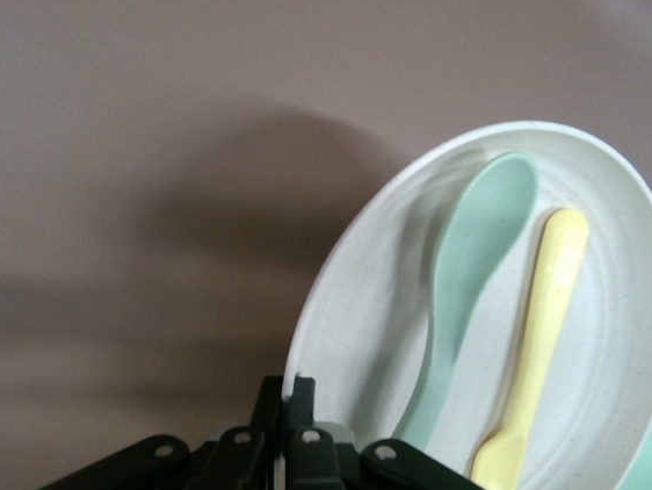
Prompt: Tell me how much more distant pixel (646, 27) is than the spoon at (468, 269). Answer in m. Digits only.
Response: 0.150

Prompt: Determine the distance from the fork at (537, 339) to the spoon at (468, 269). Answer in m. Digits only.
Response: 0.063

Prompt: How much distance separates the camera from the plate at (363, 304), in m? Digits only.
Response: 0.174

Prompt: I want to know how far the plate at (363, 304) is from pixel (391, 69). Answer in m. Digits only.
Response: 0.146

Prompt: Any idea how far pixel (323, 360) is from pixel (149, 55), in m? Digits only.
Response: 0.155

